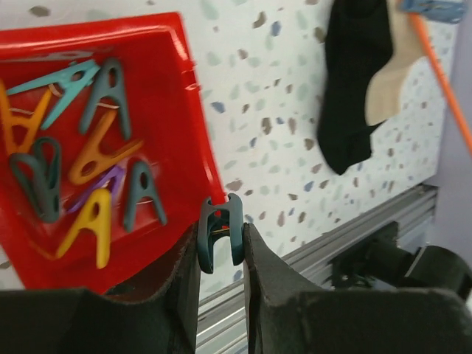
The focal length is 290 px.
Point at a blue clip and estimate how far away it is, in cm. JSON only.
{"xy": [87, 69], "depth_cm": 18.9}
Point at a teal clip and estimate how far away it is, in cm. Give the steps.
Position in the image: (210, 224)
Endpoints: (198, 233), (242, 232)
Size in the image = √((242 - 198)² + (233 - 232)²) = 44 px
True size ≈ 1.9 cm
Distance = focal length × true size / size in the image = 290 × 1.9 / 44 = 12.5 cm
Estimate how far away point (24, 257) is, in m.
0.139
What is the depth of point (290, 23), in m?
0.306
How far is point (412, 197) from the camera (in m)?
0.612
